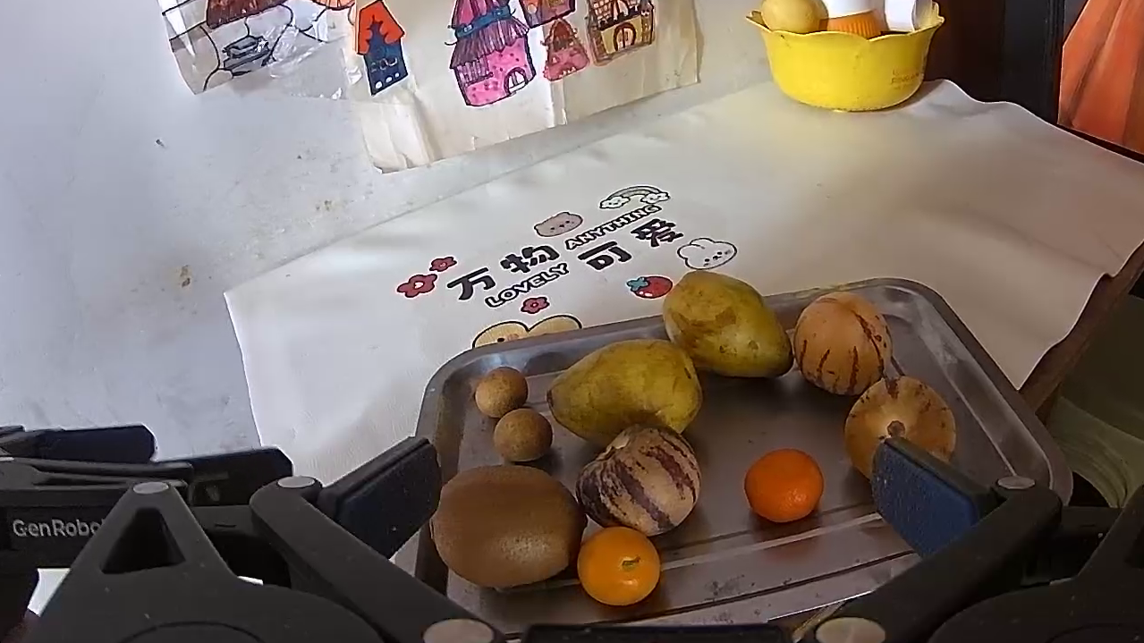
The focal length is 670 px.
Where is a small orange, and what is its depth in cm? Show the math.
Location: (784, 479)
Opposite edges: (744, 485), (823, 485)
Apparent span = 823 - 744 = 79 px
Real span ≈ 3.3 cm
Distance from the camera = focal length · real span / apparent span = 670 · 3.3 / 79 = 28.0 cm
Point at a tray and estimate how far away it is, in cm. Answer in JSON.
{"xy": [730, 564], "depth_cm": 26.2}
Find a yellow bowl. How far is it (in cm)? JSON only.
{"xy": [834, 71], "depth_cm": 61.4}
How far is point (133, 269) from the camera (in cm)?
44.9
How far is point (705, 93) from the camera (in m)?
0.733
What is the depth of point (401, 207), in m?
0.585
